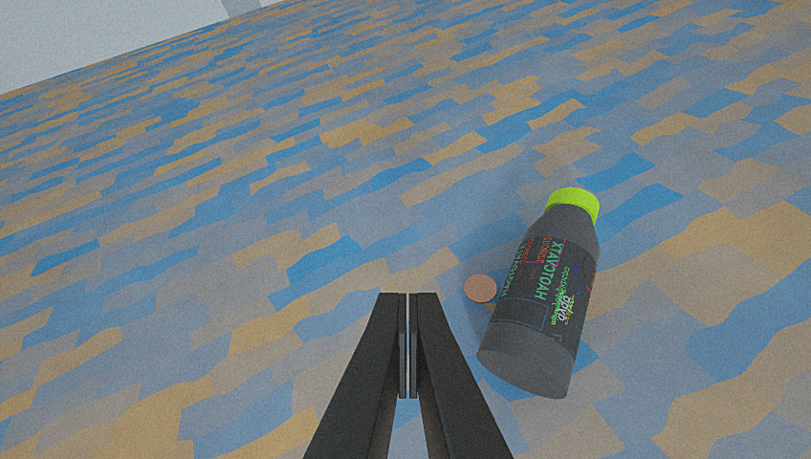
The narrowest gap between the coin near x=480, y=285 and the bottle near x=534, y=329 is 1 cm.
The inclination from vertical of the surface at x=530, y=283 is 68°.
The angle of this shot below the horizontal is 50°.
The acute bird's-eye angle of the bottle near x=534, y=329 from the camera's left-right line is 61°.
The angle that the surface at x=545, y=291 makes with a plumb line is 90°.
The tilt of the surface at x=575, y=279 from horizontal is 32°.
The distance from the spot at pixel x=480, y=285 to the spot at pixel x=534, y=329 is 6 cm.
